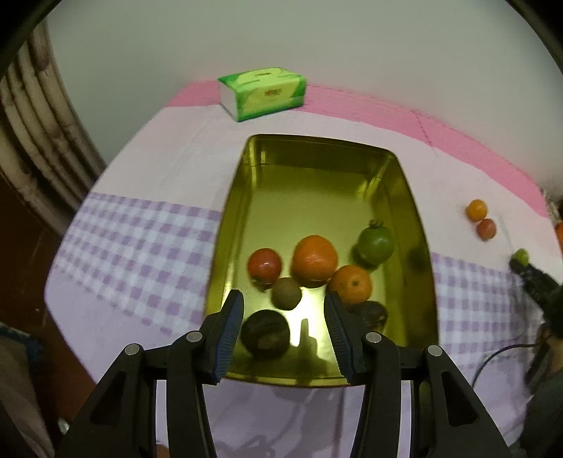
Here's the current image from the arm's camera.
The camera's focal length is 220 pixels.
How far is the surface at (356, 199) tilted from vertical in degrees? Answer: approx. 89°
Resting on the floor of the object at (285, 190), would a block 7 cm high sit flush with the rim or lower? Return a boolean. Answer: false
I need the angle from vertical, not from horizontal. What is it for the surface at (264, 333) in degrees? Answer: approx. 69°
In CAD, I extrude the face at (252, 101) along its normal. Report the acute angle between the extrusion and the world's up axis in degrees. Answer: approx. 90°
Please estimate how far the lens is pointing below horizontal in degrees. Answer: approx. 59°
